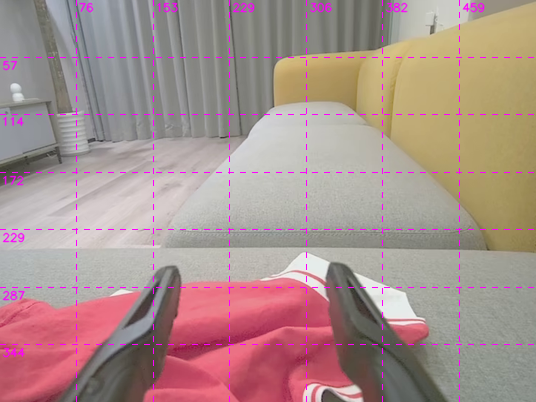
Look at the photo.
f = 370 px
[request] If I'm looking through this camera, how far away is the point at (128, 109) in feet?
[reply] approximately 13 ft
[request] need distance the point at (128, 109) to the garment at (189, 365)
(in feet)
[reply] approximately 14 ft
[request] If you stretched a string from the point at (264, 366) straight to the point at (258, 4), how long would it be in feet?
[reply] approximately 13 ft
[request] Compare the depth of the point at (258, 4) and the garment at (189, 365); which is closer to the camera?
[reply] the garment at (189, 365)
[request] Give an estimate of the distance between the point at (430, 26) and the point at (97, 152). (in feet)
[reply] approximately 9 ft
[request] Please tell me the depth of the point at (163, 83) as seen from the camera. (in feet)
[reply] approximately 13 ft
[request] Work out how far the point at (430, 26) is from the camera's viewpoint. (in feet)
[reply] approximately 7 ft
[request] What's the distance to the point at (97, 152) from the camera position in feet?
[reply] approximately 11 ft
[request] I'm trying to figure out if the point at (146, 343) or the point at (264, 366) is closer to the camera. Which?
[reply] the point at (146, 343)
